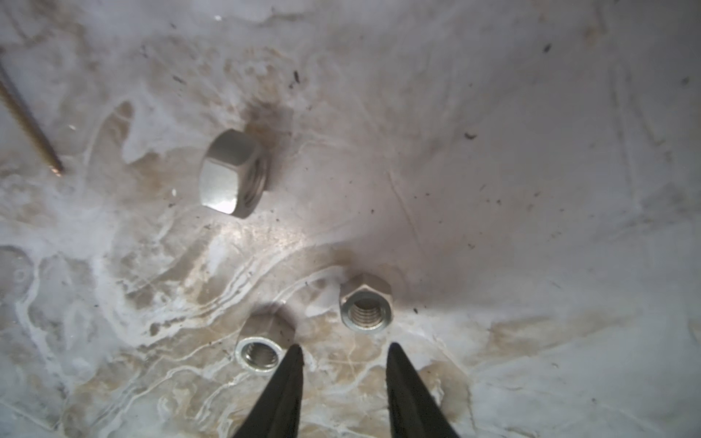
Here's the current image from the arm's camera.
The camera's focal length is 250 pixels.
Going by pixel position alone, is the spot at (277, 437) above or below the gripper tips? Below.
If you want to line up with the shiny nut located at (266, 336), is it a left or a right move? Left.
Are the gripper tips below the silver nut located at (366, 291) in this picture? Yes.
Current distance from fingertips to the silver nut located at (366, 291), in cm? Approx. 2.5 centimetres.
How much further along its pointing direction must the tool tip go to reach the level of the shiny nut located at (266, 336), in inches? Approx. 0.5 inches.
